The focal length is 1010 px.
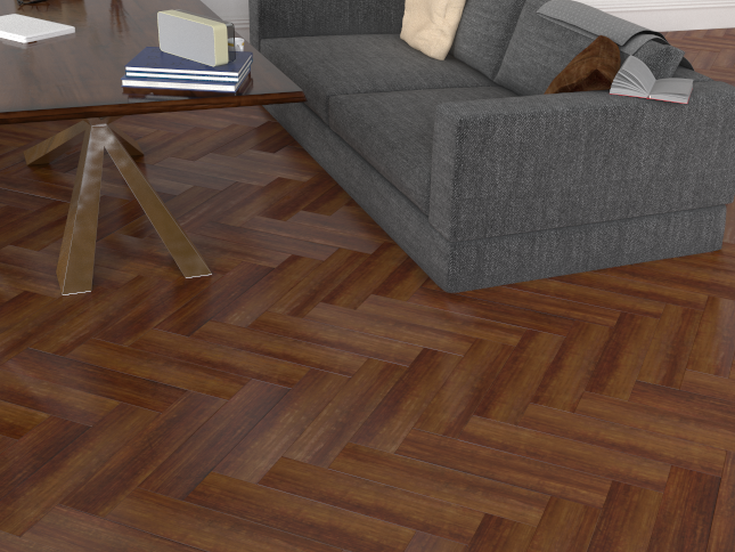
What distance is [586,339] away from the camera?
332 centimetres

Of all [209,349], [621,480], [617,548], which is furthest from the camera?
[209,349]

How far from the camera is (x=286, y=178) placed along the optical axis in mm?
4598

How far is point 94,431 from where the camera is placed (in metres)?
2.81

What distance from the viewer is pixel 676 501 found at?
2.56m

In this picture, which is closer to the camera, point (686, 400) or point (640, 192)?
point (686, 400)

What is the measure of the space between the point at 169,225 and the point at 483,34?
6.34ft

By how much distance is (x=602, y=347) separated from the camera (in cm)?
327

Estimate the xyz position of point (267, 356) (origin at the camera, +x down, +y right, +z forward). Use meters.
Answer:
(0.25, -0.31, 3.19)

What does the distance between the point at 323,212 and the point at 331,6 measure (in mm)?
1764

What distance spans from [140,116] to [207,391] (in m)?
2.72

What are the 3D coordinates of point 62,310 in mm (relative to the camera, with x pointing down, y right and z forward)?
(117, -1011, 3432)

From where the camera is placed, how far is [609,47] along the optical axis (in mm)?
3900

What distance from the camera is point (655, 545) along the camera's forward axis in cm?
240

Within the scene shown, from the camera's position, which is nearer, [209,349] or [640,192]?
[209,349]

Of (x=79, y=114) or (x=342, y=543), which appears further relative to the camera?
(x=79, y=114)

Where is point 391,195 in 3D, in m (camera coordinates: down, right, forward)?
(-0.31, 0.10, 3.97)

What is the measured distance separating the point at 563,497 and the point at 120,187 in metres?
2.63

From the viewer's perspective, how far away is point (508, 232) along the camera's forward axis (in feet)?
11.8

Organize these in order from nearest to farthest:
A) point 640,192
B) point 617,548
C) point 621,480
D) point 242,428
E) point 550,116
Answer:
point 617,548 → point 621,480 → point 242,428 → point 550,116 → point 640,192

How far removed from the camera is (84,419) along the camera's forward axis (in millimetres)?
2862

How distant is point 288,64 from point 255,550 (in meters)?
3.17

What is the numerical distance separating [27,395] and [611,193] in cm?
210
